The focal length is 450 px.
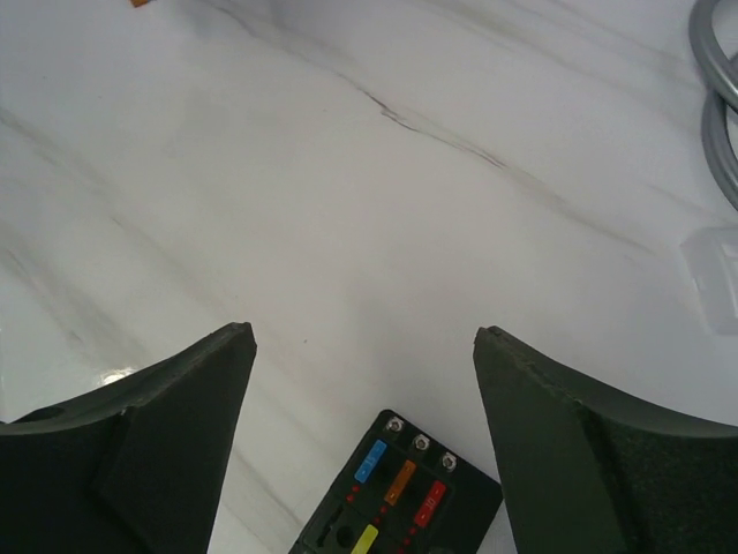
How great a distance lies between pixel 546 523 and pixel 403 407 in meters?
0.141

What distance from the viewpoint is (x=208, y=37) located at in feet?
1.171

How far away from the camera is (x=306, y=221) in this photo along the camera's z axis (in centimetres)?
28.1

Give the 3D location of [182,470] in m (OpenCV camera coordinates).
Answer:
(-0.040, 0.040, 0.095)

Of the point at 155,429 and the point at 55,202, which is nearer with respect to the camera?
the point at 155,429

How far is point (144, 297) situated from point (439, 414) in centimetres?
17.7

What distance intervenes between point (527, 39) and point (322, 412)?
32.0 centimetres

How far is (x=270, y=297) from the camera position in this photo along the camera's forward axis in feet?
0.850

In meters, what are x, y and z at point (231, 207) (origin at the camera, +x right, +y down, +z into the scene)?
(-0.089, -0.046, 0.286)

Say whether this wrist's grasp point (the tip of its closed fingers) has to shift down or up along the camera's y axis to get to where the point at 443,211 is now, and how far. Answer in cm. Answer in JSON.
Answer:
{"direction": "up", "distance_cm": 6.1}

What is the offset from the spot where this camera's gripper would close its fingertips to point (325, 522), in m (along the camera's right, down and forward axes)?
(-0.014, 0.085, 0.043)

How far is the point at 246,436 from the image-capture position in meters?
0.226

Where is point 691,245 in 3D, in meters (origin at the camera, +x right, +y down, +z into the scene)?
(0.191, -0.021, 0.268)

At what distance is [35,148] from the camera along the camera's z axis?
0.306m

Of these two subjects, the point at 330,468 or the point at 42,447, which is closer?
the point at 42,447

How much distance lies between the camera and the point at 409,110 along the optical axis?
0.322 metres

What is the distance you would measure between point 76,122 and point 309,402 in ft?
0.857

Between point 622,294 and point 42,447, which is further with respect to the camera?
point 622,294

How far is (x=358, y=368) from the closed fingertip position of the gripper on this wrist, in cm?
9.7

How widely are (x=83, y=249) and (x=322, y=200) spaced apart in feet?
0.484

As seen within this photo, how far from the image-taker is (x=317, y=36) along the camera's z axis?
1.173ft

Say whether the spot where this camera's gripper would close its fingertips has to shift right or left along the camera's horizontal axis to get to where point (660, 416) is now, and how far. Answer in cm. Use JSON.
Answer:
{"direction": "right", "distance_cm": 5.5}

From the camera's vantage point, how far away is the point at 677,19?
0.359 meters

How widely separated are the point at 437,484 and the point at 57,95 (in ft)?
1.203

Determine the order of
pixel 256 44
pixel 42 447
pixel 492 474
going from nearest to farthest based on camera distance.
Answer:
1. pixel 42 447
2. pixel 492 474
3. pixel 256 44

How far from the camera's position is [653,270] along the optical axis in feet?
0.873

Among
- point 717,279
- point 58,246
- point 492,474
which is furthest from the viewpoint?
point 58,246
